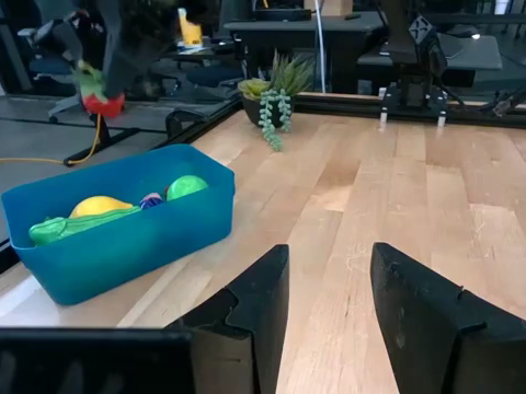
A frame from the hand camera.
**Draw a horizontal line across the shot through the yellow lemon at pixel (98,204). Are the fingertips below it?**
yes

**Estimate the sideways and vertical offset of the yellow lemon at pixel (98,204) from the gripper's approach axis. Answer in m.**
0.205 metres left and 0.067 metres down

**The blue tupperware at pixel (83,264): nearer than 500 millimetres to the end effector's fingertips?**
yes

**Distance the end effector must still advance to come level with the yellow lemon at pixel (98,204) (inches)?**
9.0 inches

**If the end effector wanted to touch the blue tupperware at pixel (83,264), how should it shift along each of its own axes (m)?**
0.178 metres left, 0.087 metres down and 0.148 metres forward

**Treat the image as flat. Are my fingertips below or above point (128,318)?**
above

